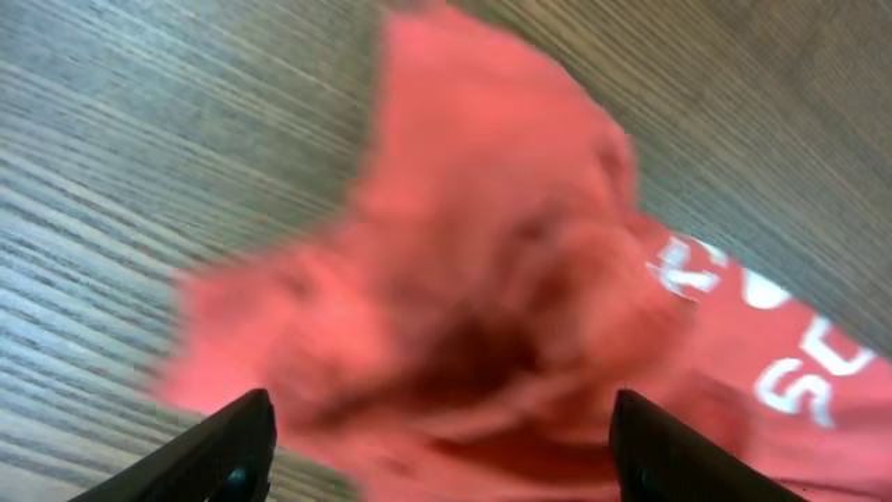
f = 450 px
Which direction, left or right, aligns the end effector with the blurred red T-shirt at x=503, y=279?
Right.
